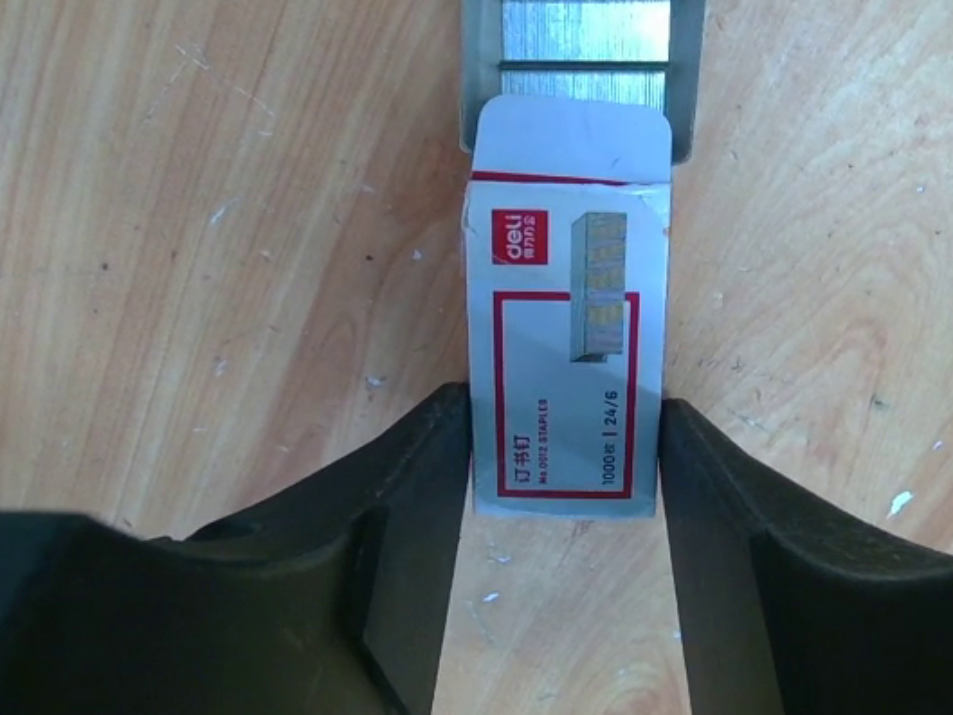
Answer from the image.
Question: To pick up the red-and-white cardboard box @ (568,195), how wide is it across? Report lengths in inches.
Answer: 1.4

Question: What's the real length of the red-and-white cardboard box @ (568,195), longest dimension? Report lengths in inches.
Answer: 3.1

Question: What's the distance to the red-and-white cardboard box @ (568,195) from the camera position? Report lengths in inches.
Answer: 4.9

